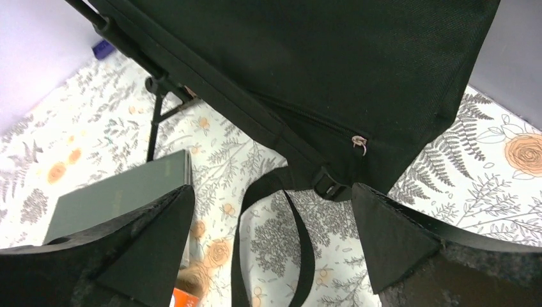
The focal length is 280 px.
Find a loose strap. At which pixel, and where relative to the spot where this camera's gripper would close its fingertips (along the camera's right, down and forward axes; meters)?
(307,257), offset (0.035, 0.083, 0.127)

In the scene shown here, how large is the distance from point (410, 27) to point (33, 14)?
0.551 m

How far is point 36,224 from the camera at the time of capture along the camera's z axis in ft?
1.364

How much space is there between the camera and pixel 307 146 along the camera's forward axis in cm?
23.9

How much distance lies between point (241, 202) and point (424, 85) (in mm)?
223

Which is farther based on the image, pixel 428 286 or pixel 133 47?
pixel 133 47

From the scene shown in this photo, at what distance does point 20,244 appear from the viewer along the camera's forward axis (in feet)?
1.352

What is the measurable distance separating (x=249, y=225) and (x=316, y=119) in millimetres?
149

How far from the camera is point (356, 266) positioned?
266 millimetres

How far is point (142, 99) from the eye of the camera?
0.441m

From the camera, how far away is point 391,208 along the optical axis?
0.104 m

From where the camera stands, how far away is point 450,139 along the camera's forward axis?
0.281m

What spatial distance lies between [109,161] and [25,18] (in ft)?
0.869

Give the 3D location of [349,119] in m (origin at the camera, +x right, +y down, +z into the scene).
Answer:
(0.060, -0.030, 0.219)

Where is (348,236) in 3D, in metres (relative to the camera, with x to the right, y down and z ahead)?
(0.076, 0.080, 0.278)

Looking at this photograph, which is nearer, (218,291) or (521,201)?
(521,201)

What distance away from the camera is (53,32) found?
46.1 cm

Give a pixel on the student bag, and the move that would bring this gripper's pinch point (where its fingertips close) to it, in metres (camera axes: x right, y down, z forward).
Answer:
(307, 57), offset (0.027, -0.096, 0.067)

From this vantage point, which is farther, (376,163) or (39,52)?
(39,52)
